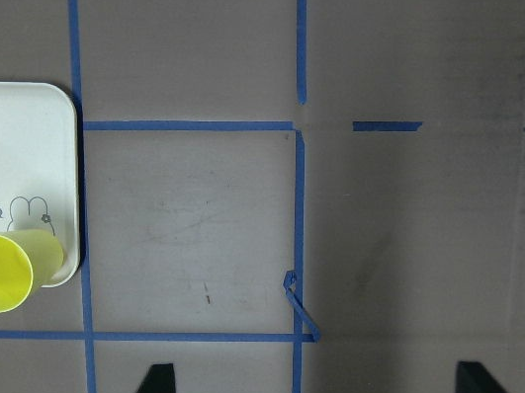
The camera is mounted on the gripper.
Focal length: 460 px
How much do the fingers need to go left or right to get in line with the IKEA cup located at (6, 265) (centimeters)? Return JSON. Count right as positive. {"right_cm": -30.4}
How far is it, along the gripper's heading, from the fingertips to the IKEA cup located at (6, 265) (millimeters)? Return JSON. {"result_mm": 319}
